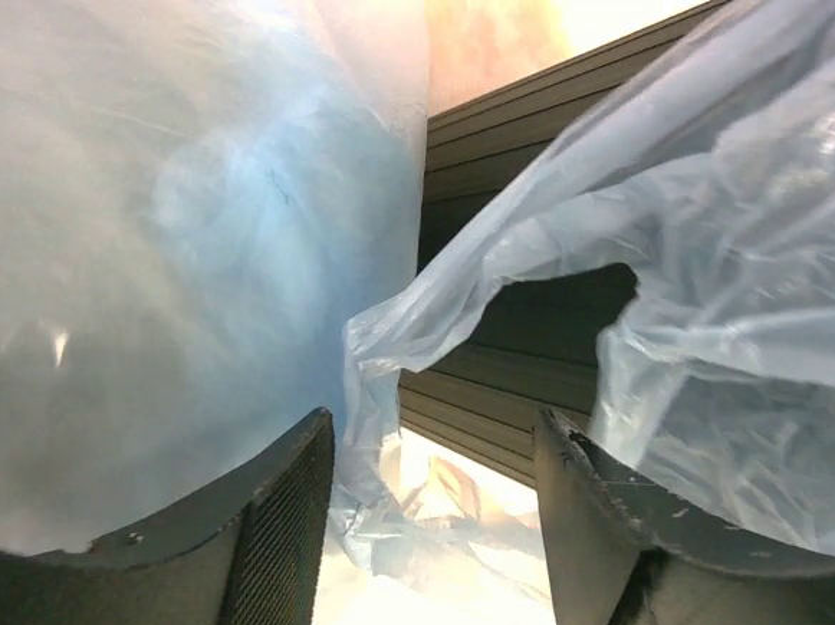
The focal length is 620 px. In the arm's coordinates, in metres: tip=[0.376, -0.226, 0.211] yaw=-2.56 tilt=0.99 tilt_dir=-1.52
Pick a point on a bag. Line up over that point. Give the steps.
Bag: at (789, 173)
Spot straight below the gripper: (365, 408)
Gap right in the picture ≈ 0.040 m
Gap up in the picture ≈ 0.055 m
Picture right, in the arm's axes = (cos(yaw), sin(yaw)) = (cos(-2.56), sin(-2.56)) = (-0.836, -0.549)
Picture up, in the arm's axes = (-sin(yaw), cos(yaw)) = (0.549, -0.836)
Move = gap right · picture right + gap up · picture up = 0.040 · (-0.836, -0.549) + 0.055 · (0.549, -0.836) = (-0.003, -0.068) m
Target = tip + move = (0.376, -0.226) + (-0.003, -0.068) = (0.373, -0.294) m
Length of the move = √((-0.003)² + (-0.068)²) = 0.068 m
Lined up before moving (within 0.02 m)? 0.068 ≥ 0.02, so no
